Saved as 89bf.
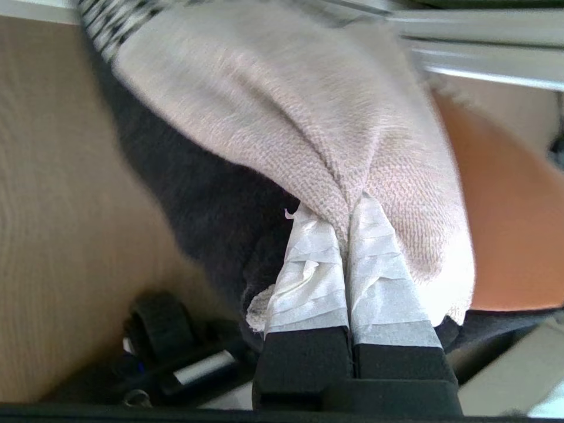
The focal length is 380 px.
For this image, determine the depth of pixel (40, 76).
Measured from the camera, pixel (40, 76) is 43.7 cm away.

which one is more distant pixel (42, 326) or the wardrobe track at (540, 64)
Measured from the camera, the farther of pixel (42, 326) and the wardrobe track at (540, 64) is pixel (42, 326).

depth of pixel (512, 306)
Along the camera's viewing axis, pixel (512, 306) is 21.1 cm out.

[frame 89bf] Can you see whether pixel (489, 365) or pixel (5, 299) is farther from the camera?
Seen from the camera, of pixel (489, 365) and pixel (5, 299) the further one is pixel (489, 365).

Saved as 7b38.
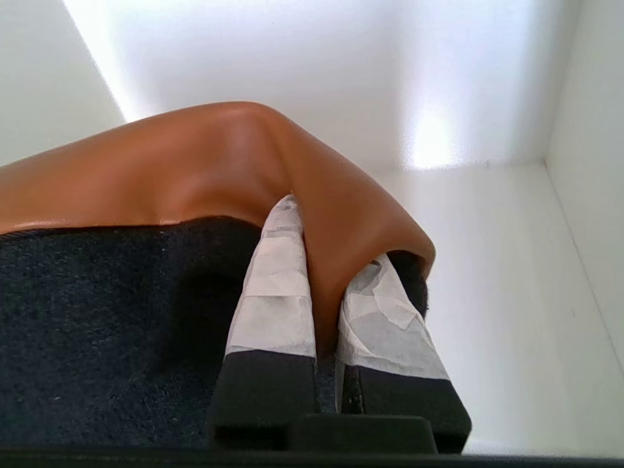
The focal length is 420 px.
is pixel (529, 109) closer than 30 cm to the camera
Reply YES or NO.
NO

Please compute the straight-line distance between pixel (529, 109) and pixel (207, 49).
Straight-line distance, pixel (529, 109) to pixel (207, 49): 46.1 cm.

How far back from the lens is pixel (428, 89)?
The distance between the lens and pixel (428, 89) is 59.9 cm.

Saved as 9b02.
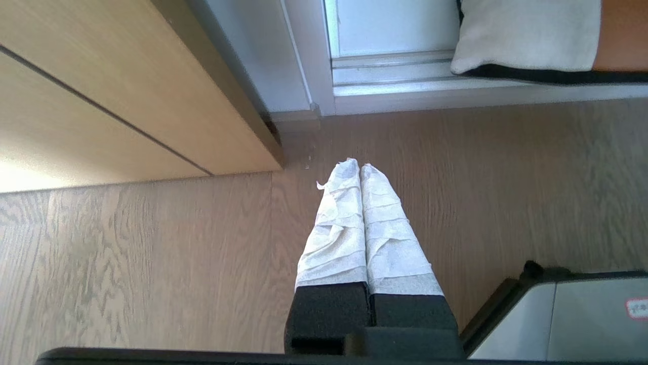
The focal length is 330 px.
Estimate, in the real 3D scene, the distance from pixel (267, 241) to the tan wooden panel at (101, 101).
The segment joining pixel (267, 241) and the tan wooden panel at (101, 101) has a length of 42.3 cm.

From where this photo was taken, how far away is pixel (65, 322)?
Pixel (65, 322) has a depth from the camera of 72.3 cm.

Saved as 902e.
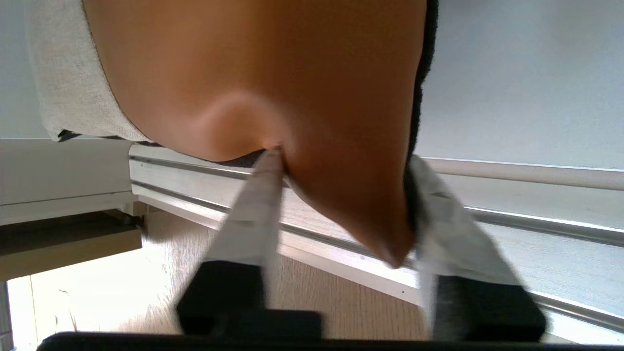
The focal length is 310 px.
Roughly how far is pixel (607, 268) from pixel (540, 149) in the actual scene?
Between pixel (607, 268) and pixel (540, 149), the distance is 7.6 cm.

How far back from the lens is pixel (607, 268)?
In camera coordinates, pixel (607, 268) has a depth of 17.7 cm.

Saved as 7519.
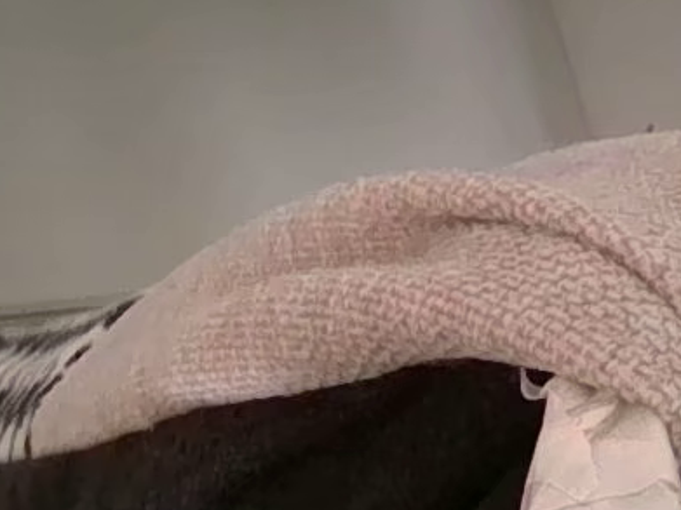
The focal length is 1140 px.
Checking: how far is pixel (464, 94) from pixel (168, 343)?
Pixel (464, 94) and pixel (168, 343) are 86.7 cm apart.

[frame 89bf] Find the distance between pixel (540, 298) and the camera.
Pixel (540, 298) appears at a camera distance of 21.6 cm.

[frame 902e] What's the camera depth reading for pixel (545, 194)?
Looking through the camera, pixel (545, 194) is about 19.2 cm away.

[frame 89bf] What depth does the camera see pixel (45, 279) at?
Seen from the camera, pixel (45, 279) lies at a depth of 49.8 cm.

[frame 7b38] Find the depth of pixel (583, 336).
In camera coordinates, pixel (583, 336) has a depth of 49.2 cm.

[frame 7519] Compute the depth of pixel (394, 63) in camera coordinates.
Relative to the camera, pixel (394, 63) sits at a depth of 97.1 cm.

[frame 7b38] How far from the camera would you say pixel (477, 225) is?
Seen from the camera, pixel (477, 225) lies at a depth of 62.8 cm.

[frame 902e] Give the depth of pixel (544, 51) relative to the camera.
Pixel (544, 51) is at a depth of 17.8 cm.

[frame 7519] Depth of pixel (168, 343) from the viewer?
The depth of pixel (168, 343) is 14.4 cm.

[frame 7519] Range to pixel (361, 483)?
The distance from the camera to pixel (361, 483) is 12.9 cm.

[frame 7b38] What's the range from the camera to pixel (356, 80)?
In camera coordinates, pixel (356, 80) has a depth of 60.5 cm.

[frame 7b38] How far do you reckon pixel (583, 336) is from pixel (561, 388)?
Measured point to point, pixel (583, 336) and pixel (561, 388) are 7.1 cm apart.

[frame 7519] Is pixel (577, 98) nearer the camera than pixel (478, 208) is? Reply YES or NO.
NO

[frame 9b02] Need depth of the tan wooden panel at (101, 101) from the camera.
Along the camera's viewing axis, the tan wooden panel at (101, 101) is 39.3 cm out.

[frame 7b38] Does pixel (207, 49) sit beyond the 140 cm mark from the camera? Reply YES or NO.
NO

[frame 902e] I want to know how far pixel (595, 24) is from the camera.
The depth of pixel (595, 24) is 16.3 cm.

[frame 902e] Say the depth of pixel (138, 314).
Pixel (138, 314) has a depth from the camera of 72.9 cm.

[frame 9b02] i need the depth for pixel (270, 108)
The range from the camera to pixel (270, 108) is 69.6 cm.

